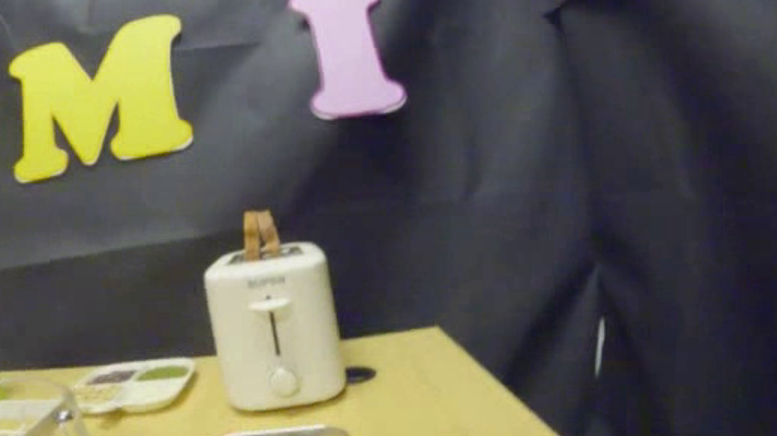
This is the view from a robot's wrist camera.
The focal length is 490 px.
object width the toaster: 0.121m.
